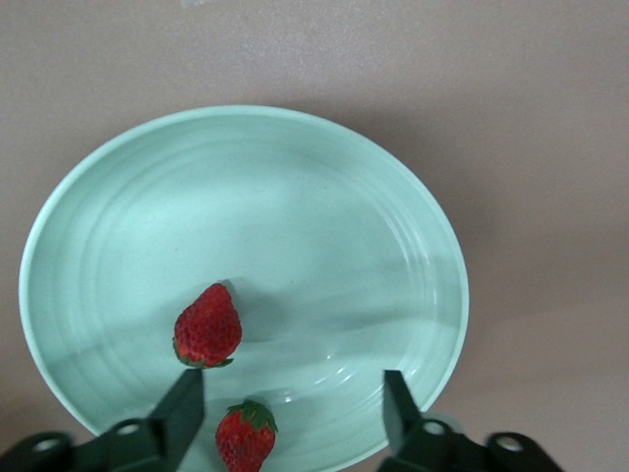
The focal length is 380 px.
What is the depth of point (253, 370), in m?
0.21
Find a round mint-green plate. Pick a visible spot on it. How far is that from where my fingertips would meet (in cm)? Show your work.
Where the fingertips would meet: at (293, 384), depth ≈ 16.4 cm
Round mint-green plate: at (296, 197), depth ≈ 17.3 cm
Forward = object depth − fingertip depth = 17.3 − 16.4 = 0.9 cm
Right of the fingertips ≈ 0.1 cm
Down from the fingertips ≈ -8.2 cm
Distance = √(forward² + right² + down²) = √(0.9² + 0.1² + (-8.2)²) = 8.2 cm
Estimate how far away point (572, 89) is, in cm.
16.8
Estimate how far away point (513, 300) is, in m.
0.21
